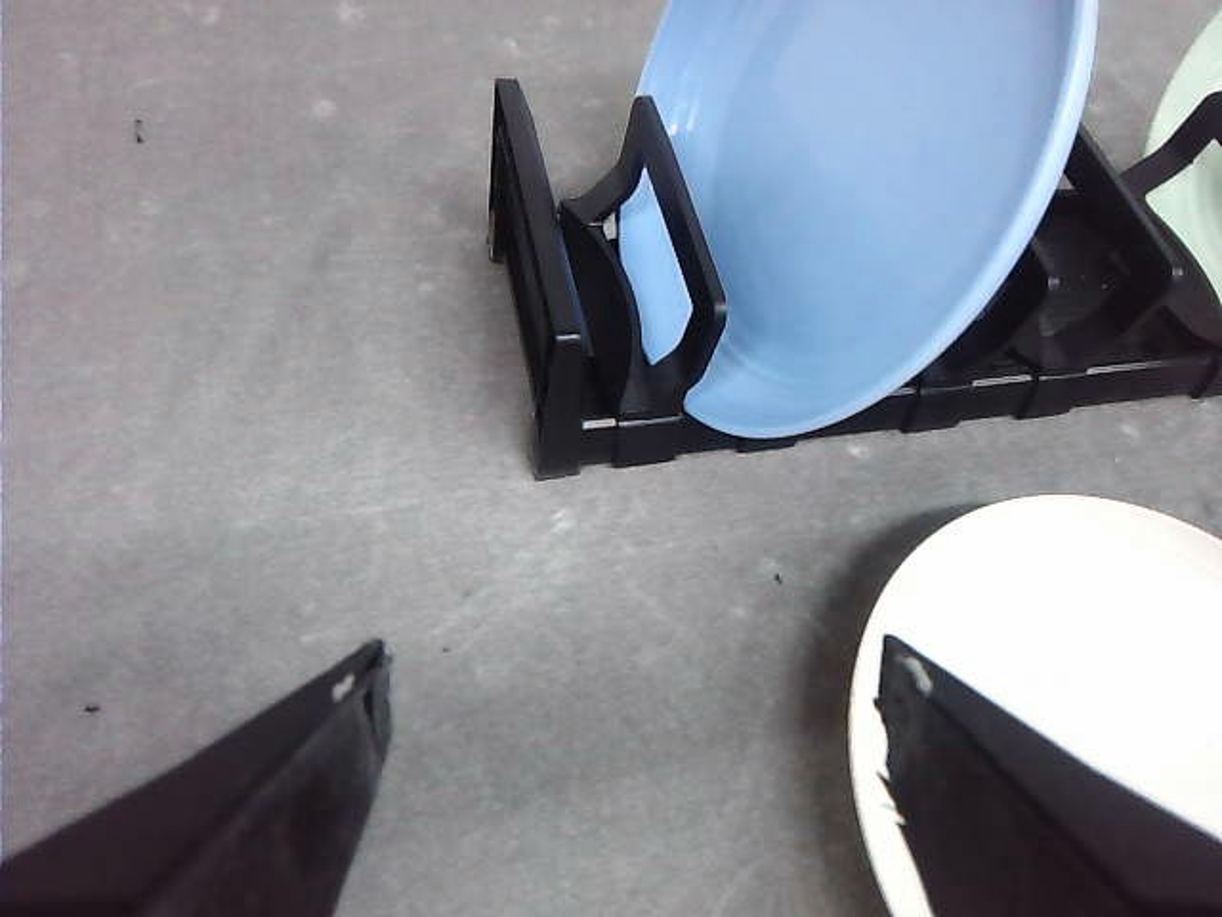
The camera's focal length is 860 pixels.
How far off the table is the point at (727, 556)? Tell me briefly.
It's 0.000 m up.
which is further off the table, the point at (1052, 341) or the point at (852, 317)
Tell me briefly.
The point at (852, 317) is higher.
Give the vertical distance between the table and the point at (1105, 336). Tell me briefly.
Its height is 0.035 m.
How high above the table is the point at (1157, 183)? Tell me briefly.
Its height is 0.039 m.
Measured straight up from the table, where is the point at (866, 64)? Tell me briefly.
It's 0.119 m up.
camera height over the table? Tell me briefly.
It's 0.278 m up.
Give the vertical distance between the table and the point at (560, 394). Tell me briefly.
Its height is 0.049 m.
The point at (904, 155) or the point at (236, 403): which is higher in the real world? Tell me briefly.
It's the point at (904, 155).
